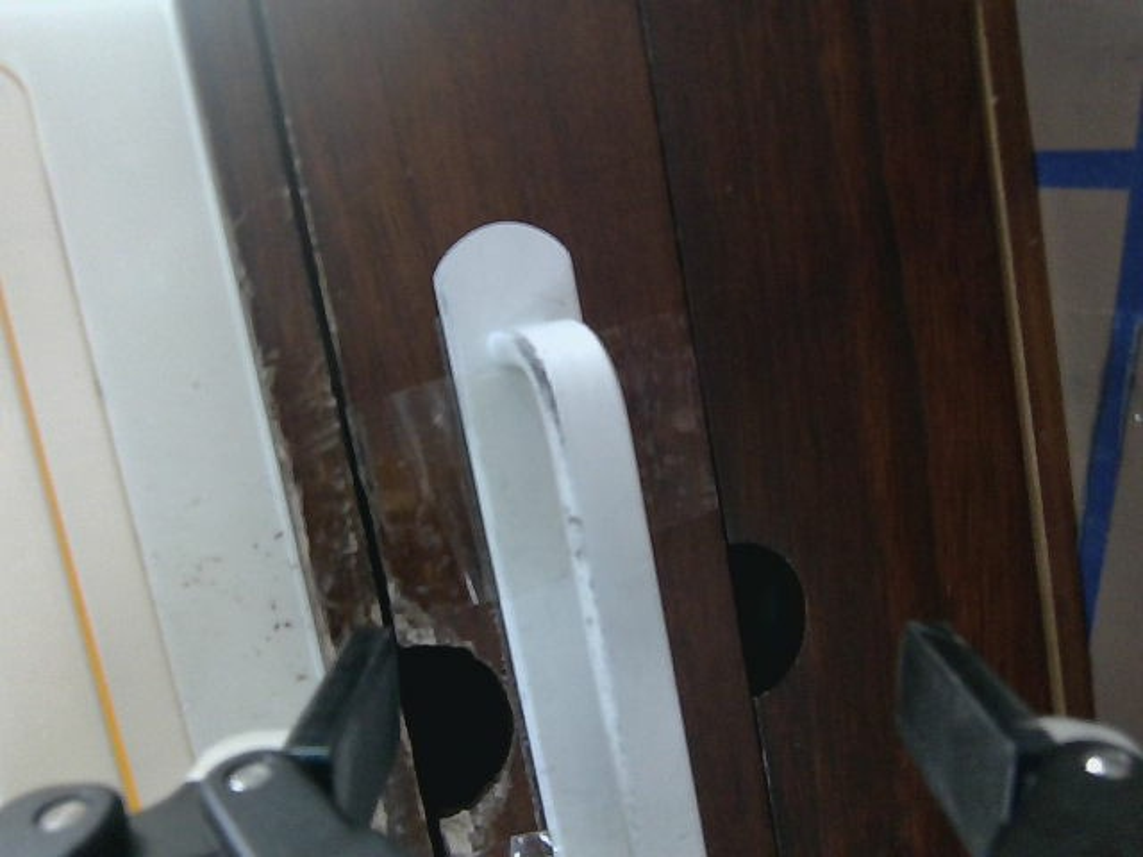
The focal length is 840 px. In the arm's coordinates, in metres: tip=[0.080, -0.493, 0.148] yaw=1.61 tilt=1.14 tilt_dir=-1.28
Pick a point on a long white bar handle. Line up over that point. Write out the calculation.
Long white bar handle: at (538, 388)
Spot straight below the gripper: (646, 627)
Offset right in the image ≈ -0.016 m
Offset up in the image ≈ 0.046 m
Image right, in the arm's axes = (cos(yaw), sin(yaw)) = (cos(1.61), sin(1.61)) = (-0.039, 0.999)
Image up, in the arm's axes = (-sin(yaw), cos(yaw)) = (-0.999, -0.039)
Move = offset right · image right + offset up · image up = -0.016 · (-0.039, 0.999) + 0.046 · (-0.999, -0.039) = (-0.045, -0.018) m
New position = tip + move = (0.080, -0.493) + (-0.045, -0.018) = (0.035, -0.511) m
Length of the move = √((-0.045)² + (-0.018)²) = 0.048 m
Already lined up (within 0.02 m)? 0.048 ≥ 0.02, so no
